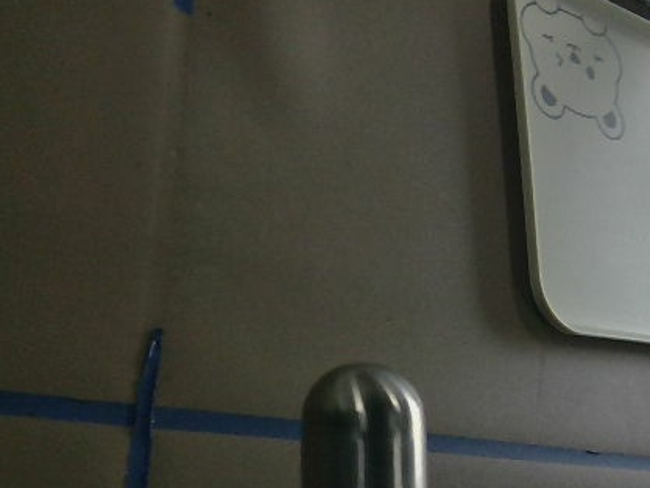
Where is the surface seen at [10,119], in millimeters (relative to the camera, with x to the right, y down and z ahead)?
(-135, -53, 310)

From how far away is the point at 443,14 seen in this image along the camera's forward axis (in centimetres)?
47.9

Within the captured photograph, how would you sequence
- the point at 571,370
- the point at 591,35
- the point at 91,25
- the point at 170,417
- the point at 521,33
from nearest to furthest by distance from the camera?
the point at 170,417
the point at 91,25
the point at 571,370
the point at 521,33
the point at 591,35

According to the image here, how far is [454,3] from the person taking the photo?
487 mm

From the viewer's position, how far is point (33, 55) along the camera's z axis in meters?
0.322

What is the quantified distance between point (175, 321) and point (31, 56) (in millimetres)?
134

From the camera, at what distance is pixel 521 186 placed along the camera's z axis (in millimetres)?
484

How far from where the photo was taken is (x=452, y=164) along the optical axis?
454mm

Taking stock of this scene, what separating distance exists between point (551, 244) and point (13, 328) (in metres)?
0.343

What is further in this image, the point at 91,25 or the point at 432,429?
the point at 432,429

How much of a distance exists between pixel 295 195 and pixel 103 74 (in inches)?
4.41

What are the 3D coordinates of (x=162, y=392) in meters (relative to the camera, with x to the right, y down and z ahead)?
(-0.072, 0.066, 0.321)

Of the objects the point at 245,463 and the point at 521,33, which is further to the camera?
the point at 521,33

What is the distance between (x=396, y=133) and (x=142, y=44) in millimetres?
157

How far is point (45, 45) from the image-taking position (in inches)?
12.82

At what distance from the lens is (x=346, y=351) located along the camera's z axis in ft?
1.248

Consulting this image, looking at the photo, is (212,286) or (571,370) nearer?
(212,286)

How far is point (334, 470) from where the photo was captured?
4.84 inches

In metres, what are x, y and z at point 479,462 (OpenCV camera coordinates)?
(0.088, 0.125, 0.414)

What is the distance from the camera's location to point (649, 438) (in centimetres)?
50.3

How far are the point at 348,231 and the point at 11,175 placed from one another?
0.570 feet

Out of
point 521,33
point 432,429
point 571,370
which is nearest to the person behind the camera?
point 432,429

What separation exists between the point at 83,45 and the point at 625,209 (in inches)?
15.78
